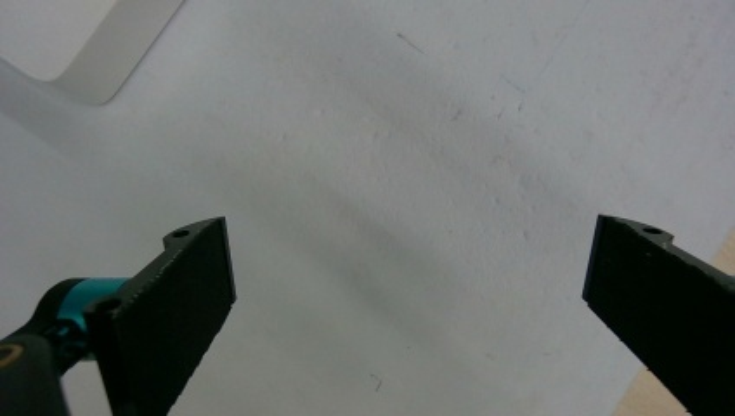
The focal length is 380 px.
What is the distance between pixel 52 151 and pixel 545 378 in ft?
0.802

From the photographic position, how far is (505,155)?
0.574 ft

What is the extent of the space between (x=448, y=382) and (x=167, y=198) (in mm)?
152

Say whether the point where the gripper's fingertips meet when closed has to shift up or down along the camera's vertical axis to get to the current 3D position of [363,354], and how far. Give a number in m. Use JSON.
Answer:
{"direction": "down", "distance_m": 0.060}

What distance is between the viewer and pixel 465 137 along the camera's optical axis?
174 millimetres

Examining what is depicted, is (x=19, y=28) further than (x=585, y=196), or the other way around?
(x=585, y=196)

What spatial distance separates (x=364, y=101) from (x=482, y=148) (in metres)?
0.058

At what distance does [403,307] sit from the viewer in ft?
0.563

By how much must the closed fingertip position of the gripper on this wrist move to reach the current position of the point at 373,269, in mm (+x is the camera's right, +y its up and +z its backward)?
(-6, -22, -58)

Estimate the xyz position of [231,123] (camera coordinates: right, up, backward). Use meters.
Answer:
(-0.060, 0.037, -0.168)

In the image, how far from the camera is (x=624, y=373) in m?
0.178

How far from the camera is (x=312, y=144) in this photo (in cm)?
17.0

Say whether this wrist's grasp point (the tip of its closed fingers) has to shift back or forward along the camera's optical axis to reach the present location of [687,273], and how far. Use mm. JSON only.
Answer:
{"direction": "back", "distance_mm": 43}

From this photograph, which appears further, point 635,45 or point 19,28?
point 635,45

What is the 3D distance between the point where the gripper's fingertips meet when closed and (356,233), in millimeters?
60

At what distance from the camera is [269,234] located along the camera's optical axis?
0.168 meters

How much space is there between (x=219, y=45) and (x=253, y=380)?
0.151 m

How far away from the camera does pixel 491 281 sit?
0.174m

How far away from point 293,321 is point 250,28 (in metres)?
0.133

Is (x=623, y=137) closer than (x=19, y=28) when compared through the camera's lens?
No

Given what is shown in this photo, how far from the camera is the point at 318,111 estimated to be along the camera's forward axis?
0.170 m

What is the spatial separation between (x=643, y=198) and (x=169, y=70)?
0.228m

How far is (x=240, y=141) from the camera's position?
16.8 cm

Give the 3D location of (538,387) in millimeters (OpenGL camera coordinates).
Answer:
(80, -84, -175)

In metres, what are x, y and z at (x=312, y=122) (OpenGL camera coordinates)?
(-0.024, 0.038, -0.170)
